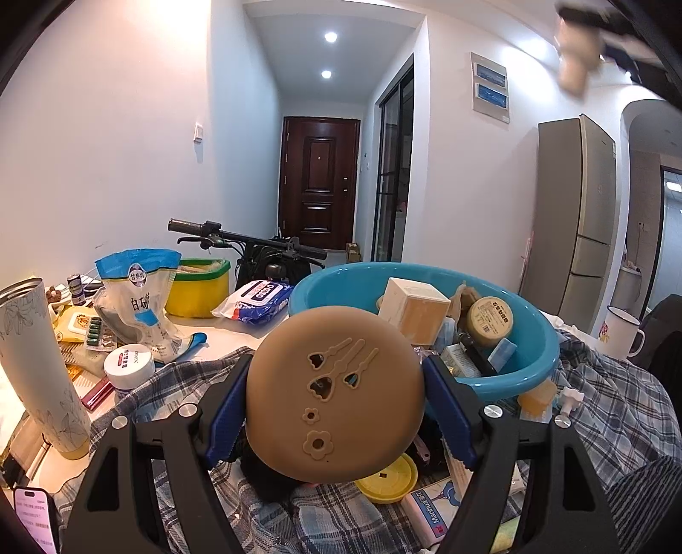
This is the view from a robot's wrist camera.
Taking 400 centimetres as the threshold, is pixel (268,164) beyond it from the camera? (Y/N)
N

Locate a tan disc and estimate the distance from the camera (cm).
(335,401), 10 centimetres

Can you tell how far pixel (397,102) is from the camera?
211 centimetres

